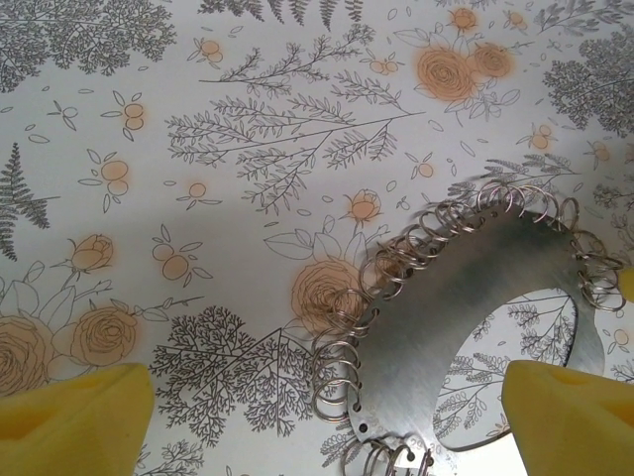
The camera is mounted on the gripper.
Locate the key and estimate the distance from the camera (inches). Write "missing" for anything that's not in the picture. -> missing
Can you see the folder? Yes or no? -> No.
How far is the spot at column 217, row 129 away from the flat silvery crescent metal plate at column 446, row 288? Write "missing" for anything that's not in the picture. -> About 6.1 inches.
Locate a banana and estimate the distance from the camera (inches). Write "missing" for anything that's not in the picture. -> missing
